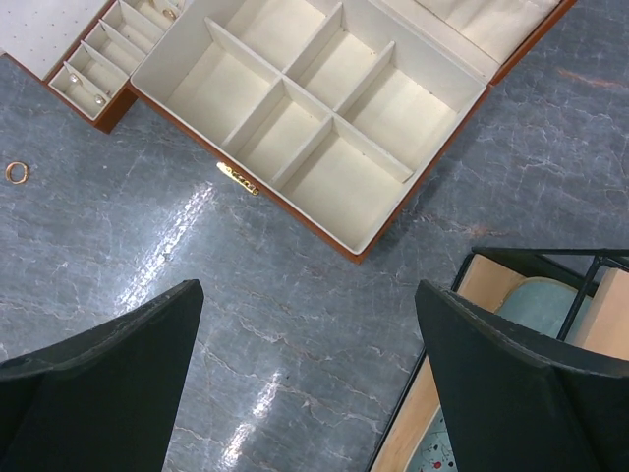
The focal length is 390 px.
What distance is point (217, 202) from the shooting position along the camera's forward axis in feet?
1.150

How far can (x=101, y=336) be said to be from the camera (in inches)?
3.60

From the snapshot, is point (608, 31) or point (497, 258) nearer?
point (497, 258)

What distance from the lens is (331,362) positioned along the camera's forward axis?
34.4 cm

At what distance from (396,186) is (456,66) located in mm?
106

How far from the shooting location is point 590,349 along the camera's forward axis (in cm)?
18.2

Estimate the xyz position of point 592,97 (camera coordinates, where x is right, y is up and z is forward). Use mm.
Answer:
(258, 128, 351)

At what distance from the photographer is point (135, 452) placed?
0.095 meters

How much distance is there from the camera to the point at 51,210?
351 millimetres

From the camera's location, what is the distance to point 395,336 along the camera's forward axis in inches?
13.57

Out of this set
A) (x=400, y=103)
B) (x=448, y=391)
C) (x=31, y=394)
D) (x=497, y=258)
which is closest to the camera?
(x=31, y=394)

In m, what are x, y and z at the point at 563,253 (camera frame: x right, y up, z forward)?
(0.143, -0.009, 0.218)

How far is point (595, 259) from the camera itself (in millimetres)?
189

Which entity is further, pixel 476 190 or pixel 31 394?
pixel 476 190

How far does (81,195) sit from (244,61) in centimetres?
19.3

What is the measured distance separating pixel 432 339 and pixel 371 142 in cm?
21.7

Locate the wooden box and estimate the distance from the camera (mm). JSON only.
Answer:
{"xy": [349, 177], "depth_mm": 345}

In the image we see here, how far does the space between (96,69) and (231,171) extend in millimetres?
182
